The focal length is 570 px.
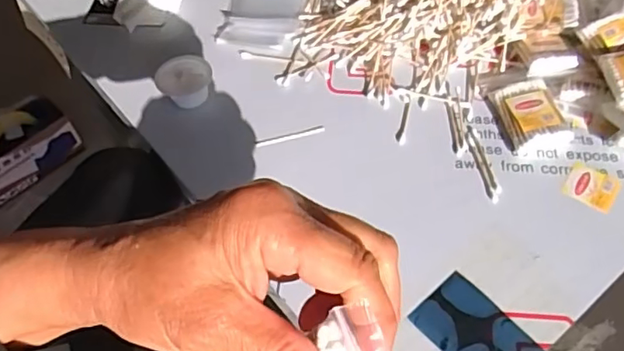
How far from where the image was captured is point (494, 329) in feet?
1.425

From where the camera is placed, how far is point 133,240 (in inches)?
8.42

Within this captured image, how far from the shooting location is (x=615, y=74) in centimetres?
51.0

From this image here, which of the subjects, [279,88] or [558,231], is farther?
[279,88]

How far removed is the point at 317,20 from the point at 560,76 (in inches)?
10.32

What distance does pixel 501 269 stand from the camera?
0.460 m

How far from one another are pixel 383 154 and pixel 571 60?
0.697ft

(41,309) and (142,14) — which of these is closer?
(41,309)

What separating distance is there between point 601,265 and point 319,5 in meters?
0.399

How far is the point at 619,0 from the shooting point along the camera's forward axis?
575 mm

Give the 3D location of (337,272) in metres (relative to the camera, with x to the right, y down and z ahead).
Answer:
(0.009, 0.034, 0.202)

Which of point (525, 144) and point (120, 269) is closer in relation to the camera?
point (120, 269)

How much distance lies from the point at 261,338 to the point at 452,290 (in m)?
0.284

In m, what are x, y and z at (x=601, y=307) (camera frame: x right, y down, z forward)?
(0.229, 0.104, 0.438)

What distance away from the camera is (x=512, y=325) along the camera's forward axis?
17.16 inches

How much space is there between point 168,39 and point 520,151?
401 mm

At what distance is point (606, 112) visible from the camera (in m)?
0.522

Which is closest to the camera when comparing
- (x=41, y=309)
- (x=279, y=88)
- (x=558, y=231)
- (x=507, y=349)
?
(x=41, y=309)

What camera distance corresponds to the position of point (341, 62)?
0.600m

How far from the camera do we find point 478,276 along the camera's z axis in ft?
1.500

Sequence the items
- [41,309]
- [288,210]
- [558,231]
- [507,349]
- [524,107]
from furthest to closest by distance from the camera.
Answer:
[524,107]
[558,231]
[507,349]
[41,309]
[288,210]

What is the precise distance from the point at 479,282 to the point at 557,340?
2.84 inches

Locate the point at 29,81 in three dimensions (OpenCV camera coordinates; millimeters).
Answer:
(-635, -210, 1317)
